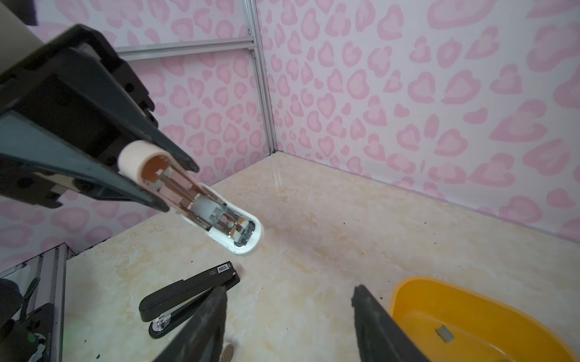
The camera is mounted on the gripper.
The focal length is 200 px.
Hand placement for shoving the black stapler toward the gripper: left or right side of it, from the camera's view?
left

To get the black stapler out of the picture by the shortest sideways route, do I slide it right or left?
left

